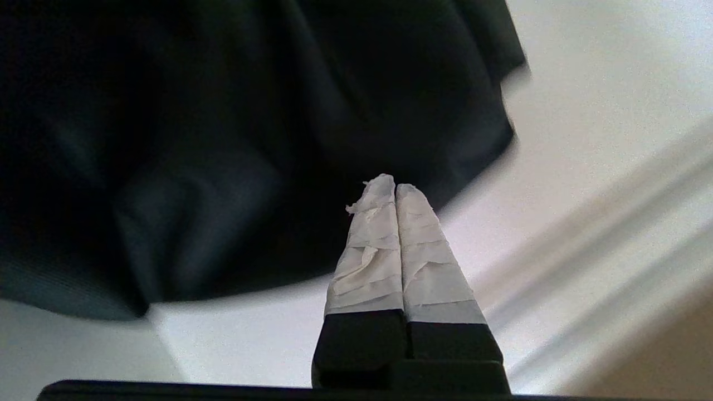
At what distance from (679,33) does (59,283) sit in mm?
461

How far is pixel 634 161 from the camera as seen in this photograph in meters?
0.277

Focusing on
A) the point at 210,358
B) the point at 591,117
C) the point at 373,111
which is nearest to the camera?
the point at 373,111

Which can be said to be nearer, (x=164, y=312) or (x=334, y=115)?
(x=334, y=115)

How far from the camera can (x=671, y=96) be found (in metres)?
0.290

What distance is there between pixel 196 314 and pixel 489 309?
0.632 feet

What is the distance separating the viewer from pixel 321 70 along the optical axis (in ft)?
0.588

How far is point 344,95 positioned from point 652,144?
0.258 m

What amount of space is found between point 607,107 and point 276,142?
0.260 meters

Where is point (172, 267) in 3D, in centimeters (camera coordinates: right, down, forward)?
(-9.3, 3.1, 18.1)

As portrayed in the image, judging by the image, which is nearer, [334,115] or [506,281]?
[334,115]

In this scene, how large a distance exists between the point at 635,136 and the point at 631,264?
0.326 feet

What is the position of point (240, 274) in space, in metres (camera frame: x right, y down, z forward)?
(-0.060, 0.035, 0.183)

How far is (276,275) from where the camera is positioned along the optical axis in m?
0.181

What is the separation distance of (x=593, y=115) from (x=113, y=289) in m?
0.337

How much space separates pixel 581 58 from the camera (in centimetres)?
28.6

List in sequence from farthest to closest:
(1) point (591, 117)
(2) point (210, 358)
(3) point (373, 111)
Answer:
1. (1) point (591, 117)
2. (2) point (210, 358)
3. (3) point (373, 111)

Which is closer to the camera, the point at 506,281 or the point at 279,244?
the point at 279,244

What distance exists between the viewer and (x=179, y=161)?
179 millimetres

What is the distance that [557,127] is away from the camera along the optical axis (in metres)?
0.274

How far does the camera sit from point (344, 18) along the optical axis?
0.182m

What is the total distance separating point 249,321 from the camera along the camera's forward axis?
22.9cm

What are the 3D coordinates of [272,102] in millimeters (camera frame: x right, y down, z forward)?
(-43, -52, 181)
